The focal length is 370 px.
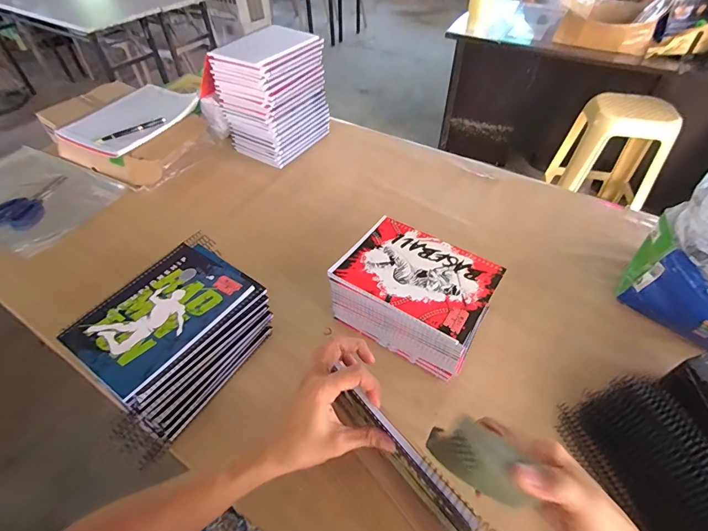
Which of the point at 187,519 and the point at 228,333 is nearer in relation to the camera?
the point at 187,519

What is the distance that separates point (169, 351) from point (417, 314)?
31.7 centimetres

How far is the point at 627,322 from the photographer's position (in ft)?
2.07

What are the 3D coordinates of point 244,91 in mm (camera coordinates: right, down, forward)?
(-254, -403, 867)

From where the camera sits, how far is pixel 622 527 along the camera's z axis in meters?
0.26

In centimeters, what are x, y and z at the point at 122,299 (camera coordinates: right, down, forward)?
(-32.7, 4.8, 53.1)

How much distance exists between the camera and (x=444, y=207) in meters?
0.87

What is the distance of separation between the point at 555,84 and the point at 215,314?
262.5 cm

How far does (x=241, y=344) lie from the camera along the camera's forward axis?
0.56m

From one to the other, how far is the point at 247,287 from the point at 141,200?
1.661ft

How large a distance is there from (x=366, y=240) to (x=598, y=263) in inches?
18.99

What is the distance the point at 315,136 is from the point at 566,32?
179.8 cm

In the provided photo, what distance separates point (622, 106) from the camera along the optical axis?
72.74 inches

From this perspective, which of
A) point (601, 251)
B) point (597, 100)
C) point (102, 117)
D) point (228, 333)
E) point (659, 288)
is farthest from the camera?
point (597, 100)

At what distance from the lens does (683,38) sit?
68.36 inches

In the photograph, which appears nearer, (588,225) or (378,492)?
(378,492)

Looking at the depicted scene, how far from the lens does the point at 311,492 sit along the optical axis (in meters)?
0.46

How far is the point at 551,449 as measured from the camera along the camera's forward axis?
298 mm

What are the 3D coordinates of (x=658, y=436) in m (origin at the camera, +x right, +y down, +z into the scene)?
(0.405, 0.228, 0.498)

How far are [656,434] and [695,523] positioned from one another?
3.95 inches

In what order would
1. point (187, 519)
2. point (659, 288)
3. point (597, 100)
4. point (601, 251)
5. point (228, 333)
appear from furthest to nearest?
point (597, 100), point (601, 251), point (659, 288), point (228, 333), point (187, 519)

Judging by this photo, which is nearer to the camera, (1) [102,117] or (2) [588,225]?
(2) [588,225]

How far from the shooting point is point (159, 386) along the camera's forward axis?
1.496 feet
